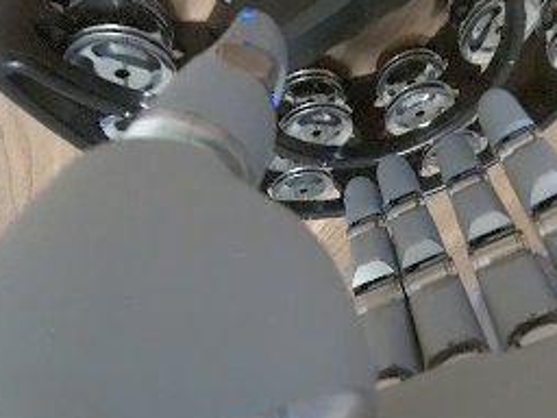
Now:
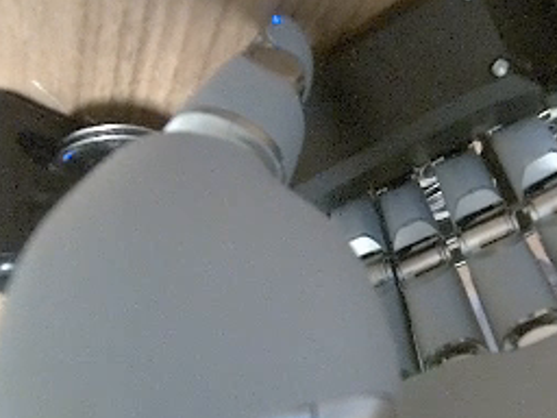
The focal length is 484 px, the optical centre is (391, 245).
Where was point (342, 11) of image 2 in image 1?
out of view
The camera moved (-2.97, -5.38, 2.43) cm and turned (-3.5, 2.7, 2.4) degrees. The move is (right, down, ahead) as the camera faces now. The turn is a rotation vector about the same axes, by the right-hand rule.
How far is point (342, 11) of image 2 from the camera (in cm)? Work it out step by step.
Same point in image 1: out of view, so can't triangulate
Estimated depth ≈ 14.0 cm
